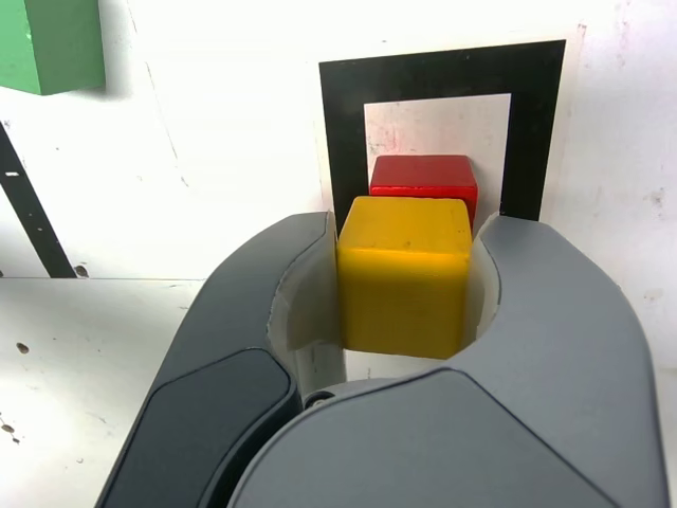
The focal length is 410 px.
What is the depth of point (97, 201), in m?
0.227
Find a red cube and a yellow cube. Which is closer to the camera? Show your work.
Red cube: at (423, 174), depth ≈ 16.6 cm
Yellow cube: at (403, 271), depth ≈ 11.5 cm
Compare the depths: 11.5 < 16.6
Closer to the camera: yellow cube
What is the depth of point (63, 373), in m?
0.309
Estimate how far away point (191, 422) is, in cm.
6.4
